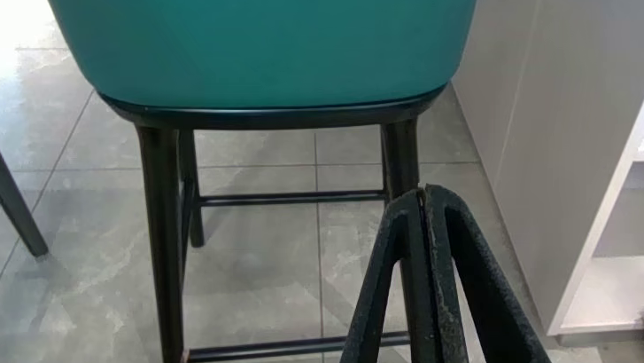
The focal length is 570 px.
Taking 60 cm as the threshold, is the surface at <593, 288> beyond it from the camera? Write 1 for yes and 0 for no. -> 1
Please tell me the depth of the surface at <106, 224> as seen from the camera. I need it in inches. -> 49.1 in.
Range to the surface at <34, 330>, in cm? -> 104.4 cm.
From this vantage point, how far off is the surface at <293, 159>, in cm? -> 141.3 cm.
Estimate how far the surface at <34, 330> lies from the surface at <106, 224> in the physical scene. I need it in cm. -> 27.2 cm.
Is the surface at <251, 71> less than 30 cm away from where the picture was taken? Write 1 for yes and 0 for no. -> 0
